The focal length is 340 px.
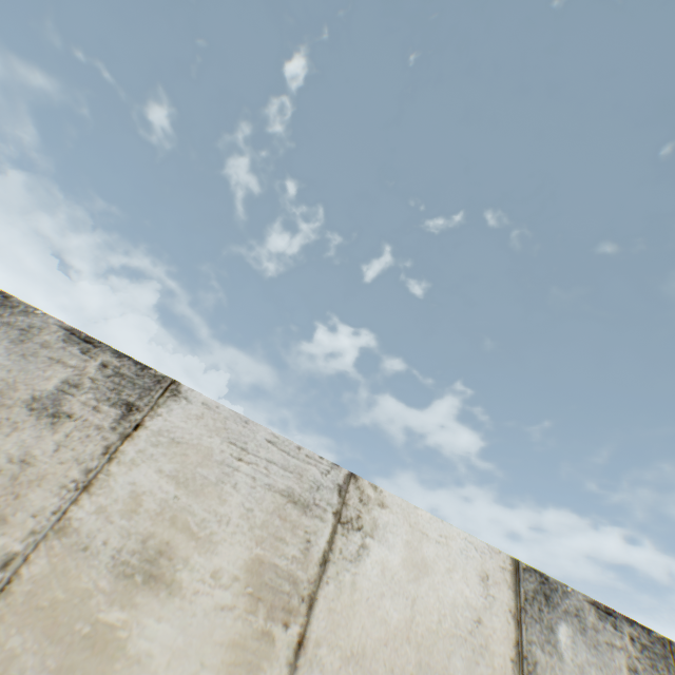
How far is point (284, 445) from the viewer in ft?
6.64

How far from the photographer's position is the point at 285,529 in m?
1.77

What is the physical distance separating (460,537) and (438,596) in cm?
37

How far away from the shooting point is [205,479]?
5.78ft

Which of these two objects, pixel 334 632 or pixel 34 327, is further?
pixel 34 327

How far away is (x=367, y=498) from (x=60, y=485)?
1.55 metres

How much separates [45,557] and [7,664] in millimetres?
322

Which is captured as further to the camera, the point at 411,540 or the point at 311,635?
the point at 411,540

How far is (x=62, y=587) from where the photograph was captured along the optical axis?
135cm

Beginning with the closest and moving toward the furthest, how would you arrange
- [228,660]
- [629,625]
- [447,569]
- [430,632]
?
[228,660]
[430,632]
[447,569]
[629,625]

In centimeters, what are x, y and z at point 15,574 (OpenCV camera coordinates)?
(-127, 93, 133)

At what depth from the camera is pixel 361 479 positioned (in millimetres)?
2090

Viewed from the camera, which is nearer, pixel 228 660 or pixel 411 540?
pixel 228 660

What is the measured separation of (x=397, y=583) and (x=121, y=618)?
1.30m

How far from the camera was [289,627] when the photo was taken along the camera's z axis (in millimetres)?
1560

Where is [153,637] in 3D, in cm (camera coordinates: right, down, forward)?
(-75, 122, 137)

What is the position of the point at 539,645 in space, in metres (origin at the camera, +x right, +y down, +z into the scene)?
(1.16, 1.78, 1.94)

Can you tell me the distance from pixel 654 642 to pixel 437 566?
1691 millimetres

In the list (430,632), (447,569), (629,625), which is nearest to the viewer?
(430,632)

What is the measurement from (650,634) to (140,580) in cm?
319

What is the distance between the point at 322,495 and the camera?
6.39ft

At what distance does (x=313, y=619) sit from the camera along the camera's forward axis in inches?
63.4

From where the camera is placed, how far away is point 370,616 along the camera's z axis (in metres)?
1.71
